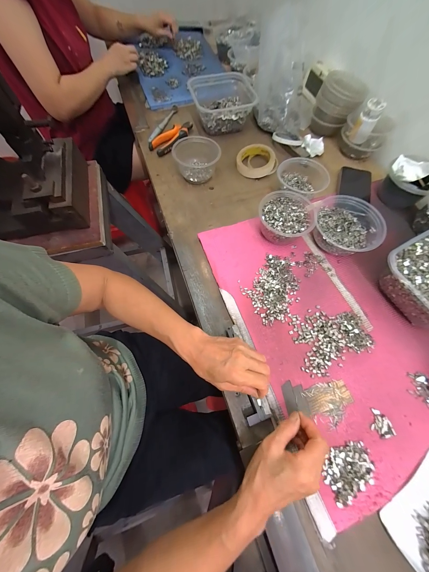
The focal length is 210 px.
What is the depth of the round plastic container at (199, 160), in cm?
53.0
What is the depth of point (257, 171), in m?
0.537
